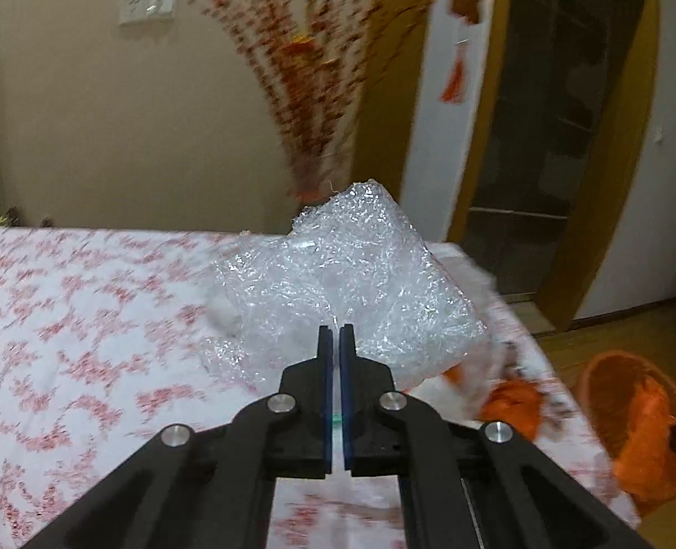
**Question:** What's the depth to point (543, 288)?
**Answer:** Roughly 176.6 cm

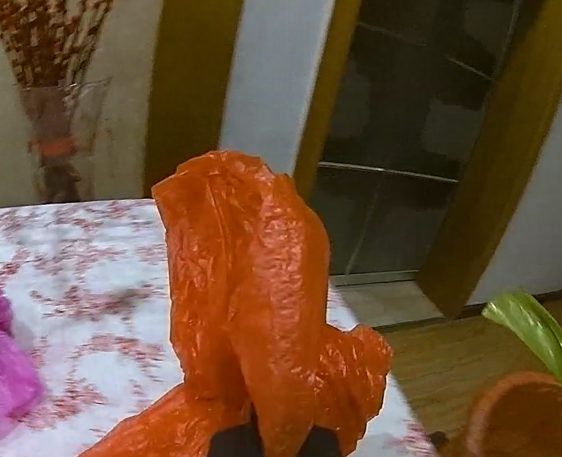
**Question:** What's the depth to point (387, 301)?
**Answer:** Roughly 168.8 cm

